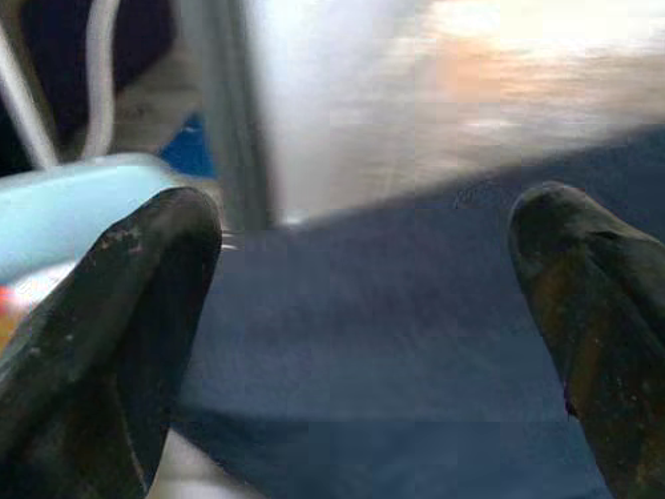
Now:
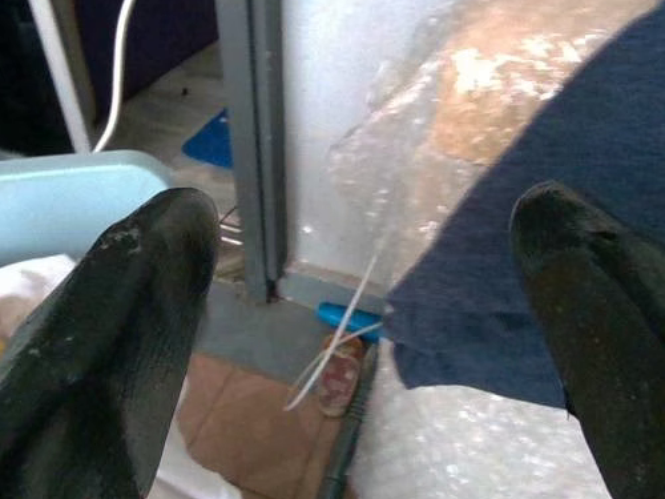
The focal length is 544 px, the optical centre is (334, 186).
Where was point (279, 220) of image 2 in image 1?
[263, 219]
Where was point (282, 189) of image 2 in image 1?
[262, 188]
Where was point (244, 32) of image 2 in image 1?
[210, 37]
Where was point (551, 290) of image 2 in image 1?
on the gripper
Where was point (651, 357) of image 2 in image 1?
on the gripper
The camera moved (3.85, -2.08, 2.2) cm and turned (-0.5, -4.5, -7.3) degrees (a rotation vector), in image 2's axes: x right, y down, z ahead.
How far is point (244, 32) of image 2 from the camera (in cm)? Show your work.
Match in image 1: (210, 37)
Lens distortion: small
Corrected for the turn = (210, 37) rotated by (0.5, 4.5, 7.3) degrees = (274, 22)
Shift in x = 274 - 244 = 30 px
Pixels from centre = 274 - 334 = -60 px
Depth = (focal length * move right - pixels from centre * move ahead) / shift = (544 * 3.85 - (-60) * 2.2) / 30 = (2094.4 - (-132)) / 30 = 2226.4 / 30 = 74.2 cm
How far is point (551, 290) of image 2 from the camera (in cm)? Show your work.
Match in image 1: it moves with the camera, so can't triangulate
Depth ≈ 8.7 cm
